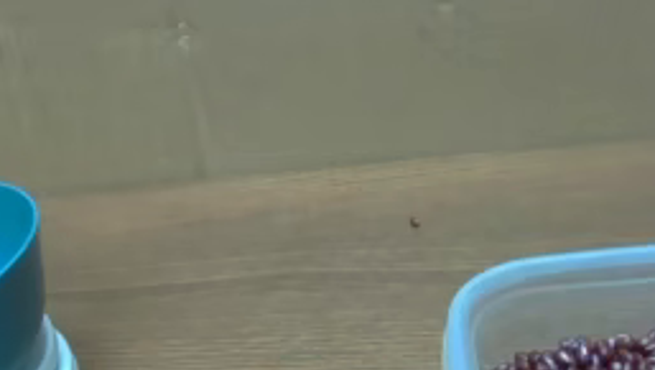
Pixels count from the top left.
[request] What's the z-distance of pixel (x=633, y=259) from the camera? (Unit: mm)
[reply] Looks like 339 mm.
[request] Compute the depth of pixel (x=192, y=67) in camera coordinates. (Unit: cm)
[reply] The depth is 61.2 cm.
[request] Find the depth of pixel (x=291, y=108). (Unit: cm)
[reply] 62.0 cm.
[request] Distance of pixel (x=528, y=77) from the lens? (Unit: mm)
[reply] Depth: 598 mm.
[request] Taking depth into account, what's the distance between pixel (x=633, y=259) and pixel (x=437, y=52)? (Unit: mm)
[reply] Estimated: 286 mm.
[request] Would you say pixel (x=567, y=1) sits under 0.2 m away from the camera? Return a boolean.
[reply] False
